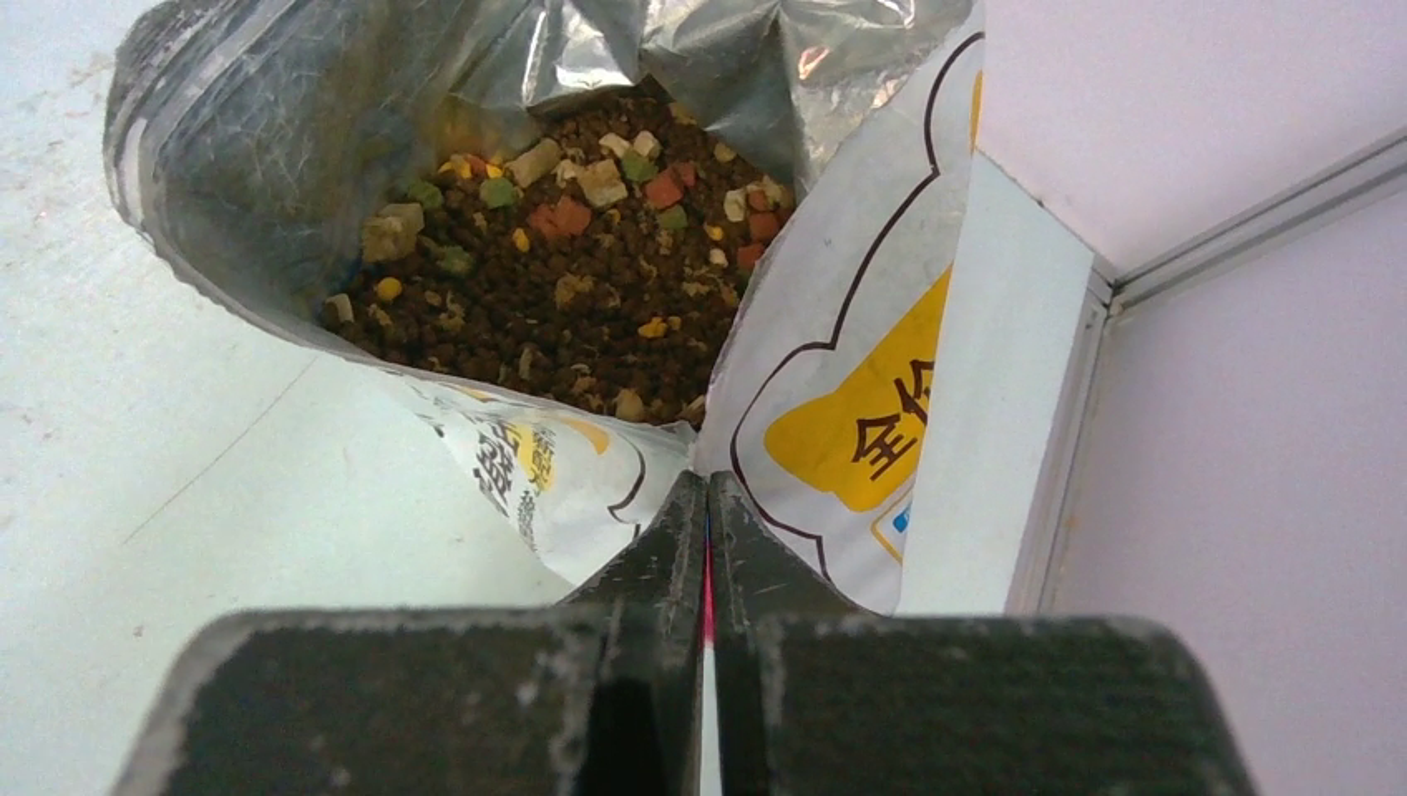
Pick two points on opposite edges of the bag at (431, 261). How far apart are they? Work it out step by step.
Real span ~ 17.3 cm
Edge pixels: (148, 237), (943, 306)
Apparent span = sqrt((943 - 148)**2 + (306 - 237)**2) = 798 px
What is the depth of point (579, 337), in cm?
26.4
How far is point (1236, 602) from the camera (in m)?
0.435
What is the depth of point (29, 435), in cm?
29.1
